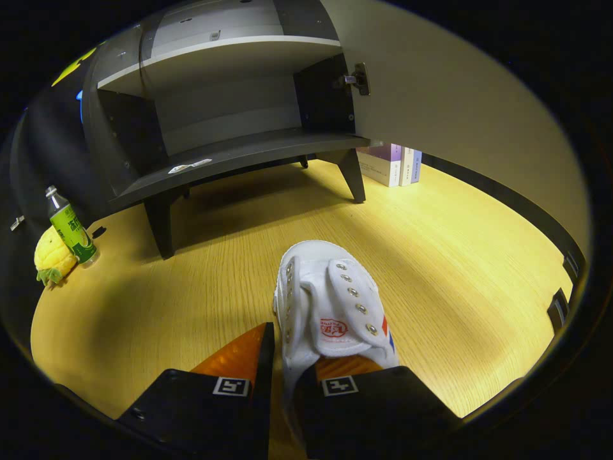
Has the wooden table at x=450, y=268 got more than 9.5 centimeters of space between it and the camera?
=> Yes
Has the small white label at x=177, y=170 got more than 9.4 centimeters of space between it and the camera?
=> Yes
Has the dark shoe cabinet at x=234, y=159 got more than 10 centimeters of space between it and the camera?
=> Yes
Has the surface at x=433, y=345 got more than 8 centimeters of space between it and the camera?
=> Yes
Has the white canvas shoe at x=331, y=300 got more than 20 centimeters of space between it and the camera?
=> No
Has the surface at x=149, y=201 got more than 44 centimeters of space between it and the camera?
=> No
